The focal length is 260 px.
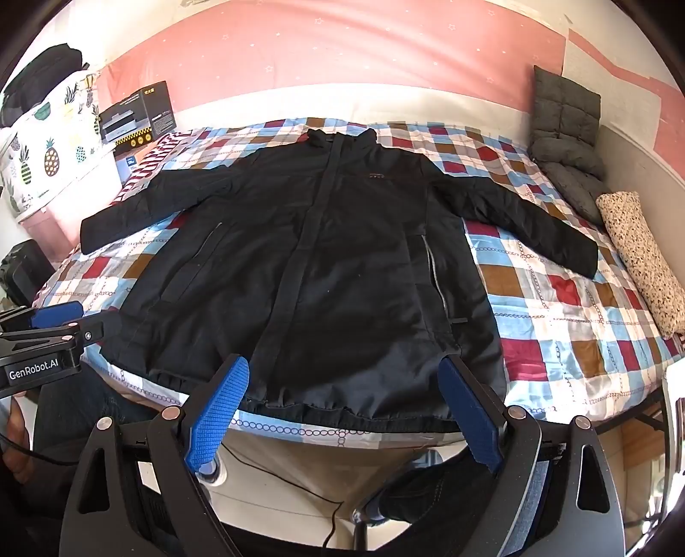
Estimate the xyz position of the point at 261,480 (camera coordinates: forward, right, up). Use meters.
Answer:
(0.503, -0.195, -0.477)

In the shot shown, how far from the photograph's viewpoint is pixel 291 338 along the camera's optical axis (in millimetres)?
265

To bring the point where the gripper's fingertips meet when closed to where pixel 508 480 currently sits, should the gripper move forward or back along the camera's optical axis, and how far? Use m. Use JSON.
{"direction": "back", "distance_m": 0.088}

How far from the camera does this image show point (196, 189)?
1.538 feet

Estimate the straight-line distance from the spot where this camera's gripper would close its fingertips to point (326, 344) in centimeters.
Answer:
12.7

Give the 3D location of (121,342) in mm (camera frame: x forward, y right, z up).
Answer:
(249, -285, -72)

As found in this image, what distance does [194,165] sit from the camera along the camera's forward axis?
67.8 centimetres

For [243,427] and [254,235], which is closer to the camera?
[243,427]

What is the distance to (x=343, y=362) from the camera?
0.233 m

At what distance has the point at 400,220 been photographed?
421mm

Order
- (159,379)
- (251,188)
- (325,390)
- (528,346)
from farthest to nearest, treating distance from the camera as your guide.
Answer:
1. (251,188)
2. (528,346)
3. (159,379)
4. (325,390)

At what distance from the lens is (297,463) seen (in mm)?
538

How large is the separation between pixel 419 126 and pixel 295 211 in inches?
28.52

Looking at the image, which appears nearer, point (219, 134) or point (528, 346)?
point (528, 346)

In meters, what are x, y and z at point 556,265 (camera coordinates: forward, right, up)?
(0.397, 0.434, 0.045)

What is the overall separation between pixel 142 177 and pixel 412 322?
0.937m

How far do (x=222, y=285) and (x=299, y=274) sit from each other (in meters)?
0.101

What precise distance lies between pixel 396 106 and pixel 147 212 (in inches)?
34.90

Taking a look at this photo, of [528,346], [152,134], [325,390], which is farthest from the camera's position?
[152,134]

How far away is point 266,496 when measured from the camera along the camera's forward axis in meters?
0.477

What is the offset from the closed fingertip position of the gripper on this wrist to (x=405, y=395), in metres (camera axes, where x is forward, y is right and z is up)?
(0.093, 0.058, -0.062)

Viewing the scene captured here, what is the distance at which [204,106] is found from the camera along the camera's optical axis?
805 millimetres

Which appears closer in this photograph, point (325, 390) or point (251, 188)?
point (325, 390)

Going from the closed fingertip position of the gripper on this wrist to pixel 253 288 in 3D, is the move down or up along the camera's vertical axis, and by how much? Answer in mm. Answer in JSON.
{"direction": "up", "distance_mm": 35}

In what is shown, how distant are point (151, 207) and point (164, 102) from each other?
76.5 cm

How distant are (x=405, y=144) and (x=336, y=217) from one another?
1.748ft

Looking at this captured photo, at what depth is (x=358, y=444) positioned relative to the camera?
25.0 cm
